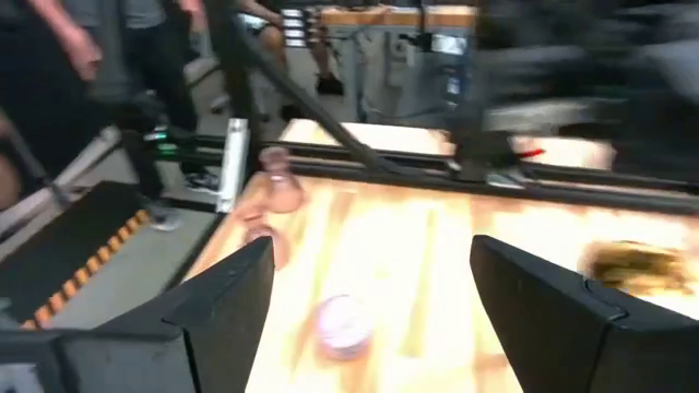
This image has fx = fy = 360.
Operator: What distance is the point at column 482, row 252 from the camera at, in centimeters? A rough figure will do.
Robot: Approximately 10 cm.
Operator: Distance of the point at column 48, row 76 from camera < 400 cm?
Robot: Yes.
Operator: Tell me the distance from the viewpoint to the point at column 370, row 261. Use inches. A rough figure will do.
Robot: Depth: 18 in.
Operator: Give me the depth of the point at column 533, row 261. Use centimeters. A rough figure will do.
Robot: The point at column 533, row 261 sits about 9 cm away.
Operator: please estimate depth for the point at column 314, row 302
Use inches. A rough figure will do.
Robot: Approximately 17 in.
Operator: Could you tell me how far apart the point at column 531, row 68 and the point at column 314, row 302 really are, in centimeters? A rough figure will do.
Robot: About 35 cm, straight-line.
